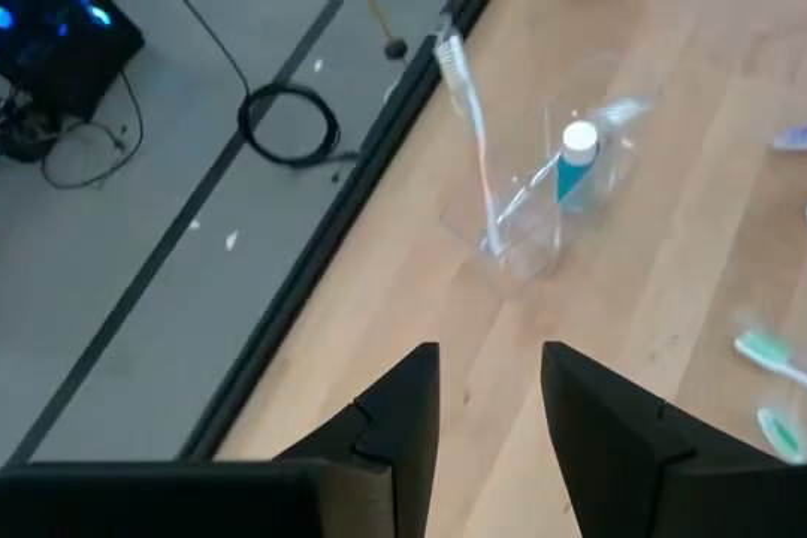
How far must the arm move sideways so the gripper is aligned with the blue white-capped tube seen at <574, 162>? Report lengths in m. Roughly is fine. Right: 0.08m
The white toothbrush seen at <456, 69> — depth? Report lengths in m. Roughly is fine. 0.31m
Operator question: how far should I jog the arm left/right and up/down to center on the white toothbrush seen at <456, 69>? Report lengths in m. Roughly is fine. Left: 0.00m; up: 0.07m
How far forward is the blue white-capped tube seen at <574, 162>, measured from the fingertips along where the gripper points? Report lengths in m. Roughly is fine. 0.24m
